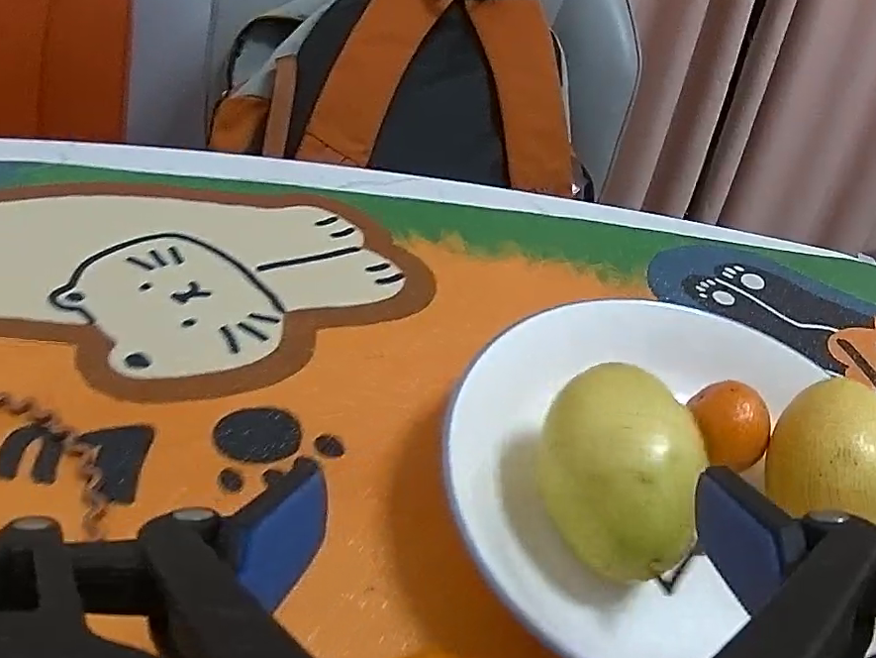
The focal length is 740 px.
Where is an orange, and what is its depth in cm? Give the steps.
Location: (732, 413)
Edges: (717, 382), (751, 465)
Size in pixels = √((751 - 717)² + (465 - 382)²) = 90 px
Physical size ≈ 3.7 cm
Depth = focal length · physical size / size in pixels = 740 · 3.7 / 90 = 30.4 cm
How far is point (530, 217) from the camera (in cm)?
47.4
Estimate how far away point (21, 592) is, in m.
0.077
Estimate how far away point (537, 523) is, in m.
0.265
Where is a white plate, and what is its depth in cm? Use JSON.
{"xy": [645, 628], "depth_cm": 24.4}
